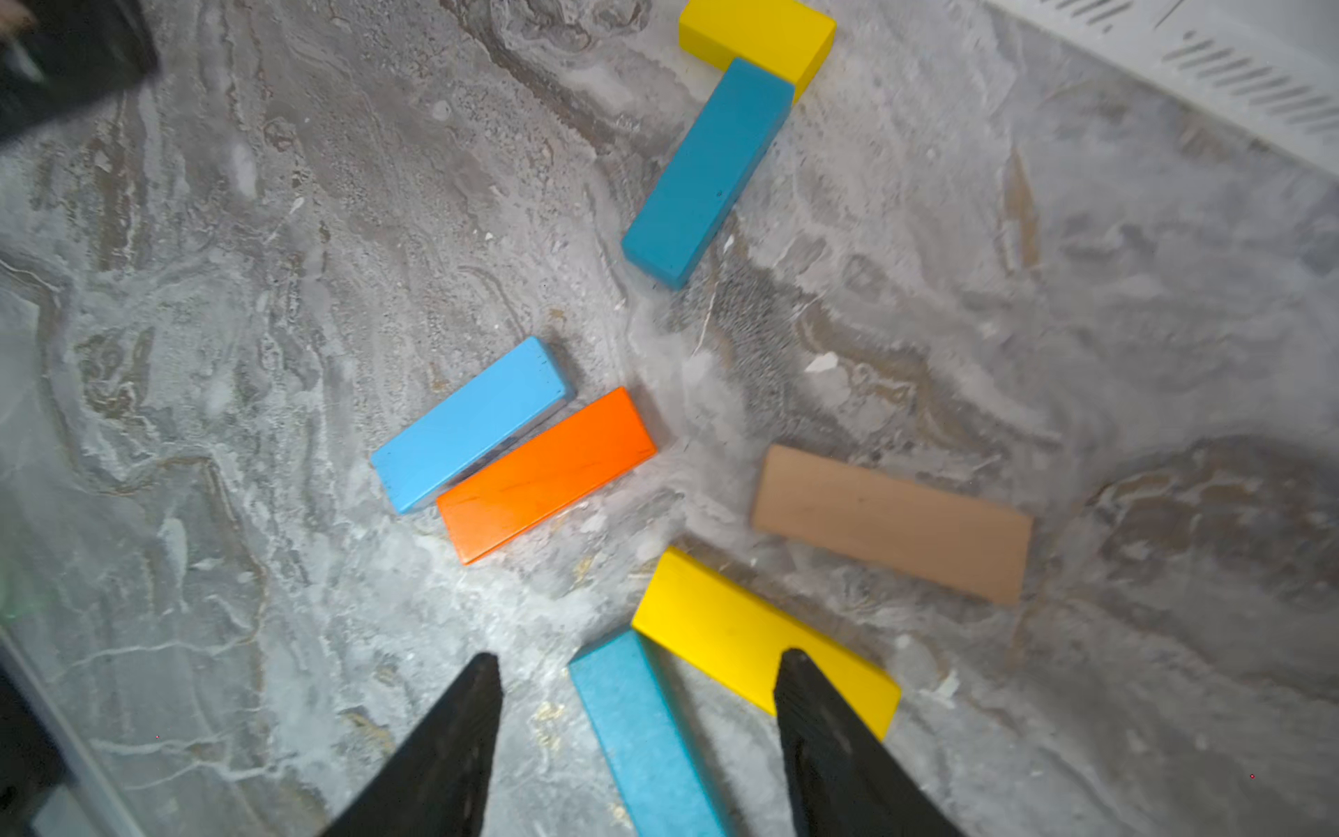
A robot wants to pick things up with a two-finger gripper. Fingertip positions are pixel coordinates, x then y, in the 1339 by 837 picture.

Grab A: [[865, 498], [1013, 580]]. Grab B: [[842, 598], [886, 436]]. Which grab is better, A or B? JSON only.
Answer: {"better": "B", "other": "finger_hits_object"}

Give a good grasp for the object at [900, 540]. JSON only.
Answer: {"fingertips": [[860, 591], [890, 447]]}

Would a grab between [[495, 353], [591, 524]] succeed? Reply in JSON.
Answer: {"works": true}

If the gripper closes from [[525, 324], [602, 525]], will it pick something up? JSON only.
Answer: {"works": true}

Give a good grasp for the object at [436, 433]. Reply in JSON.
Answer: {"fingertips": [[475, 360], [560, 548]]}

